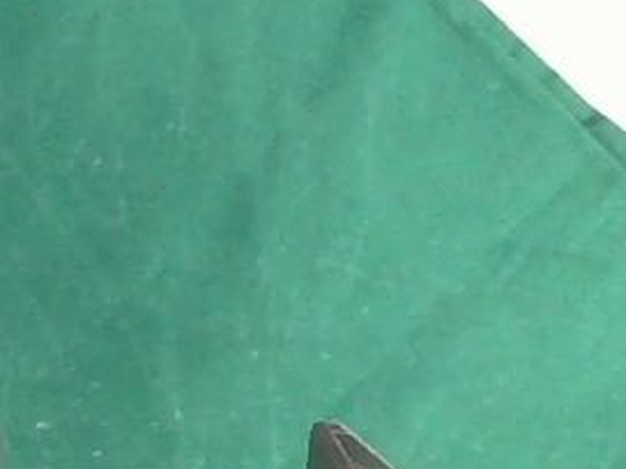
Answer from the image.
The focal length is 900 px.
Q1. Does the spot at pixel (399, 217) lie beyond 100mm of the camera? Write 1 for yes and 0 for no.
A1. 1

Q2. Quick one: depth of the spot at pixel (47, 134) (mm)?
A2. I'd say 219mm.

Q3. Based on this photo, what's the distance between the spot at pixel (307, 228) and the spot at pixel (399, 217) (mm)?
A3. Roughly 31mm in a straight line.

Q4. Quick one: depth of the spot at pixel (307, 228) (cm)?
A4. 25.9cm from the camera.

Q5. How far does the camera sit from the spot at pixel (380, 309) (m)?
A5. 0.276m or so.

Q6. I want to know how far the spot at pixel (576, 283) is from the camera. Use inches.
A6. The spot at pixel (576, 283) sits about 12.3in away.

